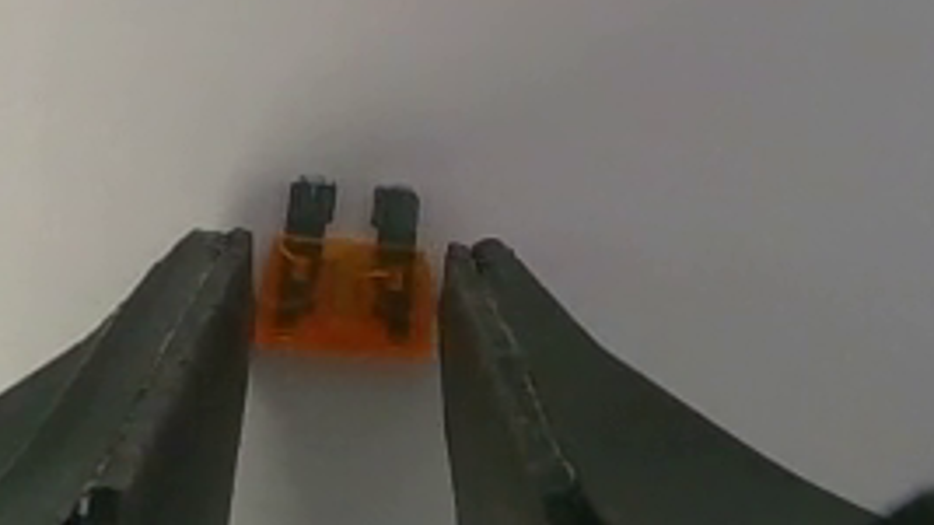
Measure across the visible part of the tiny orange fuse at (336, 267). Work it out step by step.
Physical size ≈ 1.7 cm
Endpoints: (268, 262), (428, 275)
Apparent size = √((428 − 268)² + (275 − 262)²) = 161 px
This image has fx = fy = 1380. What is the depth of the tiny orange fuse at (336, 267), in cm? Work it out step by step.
Depth = focal length × physical size ÷ apparent size = 1380 × 1.7 ÷ 161 = 14.6 cm
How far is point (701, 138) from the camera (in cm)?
15.3
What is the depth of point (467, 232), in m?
0.152
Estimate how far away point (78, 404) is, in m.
0.094
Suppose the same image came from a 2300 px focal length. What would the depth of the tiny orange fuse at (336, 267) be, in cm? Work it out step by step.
Depth = focal length × physical size ÷ apparent size = 2300 × 1.7 ÷ 161 = 24.3 cm
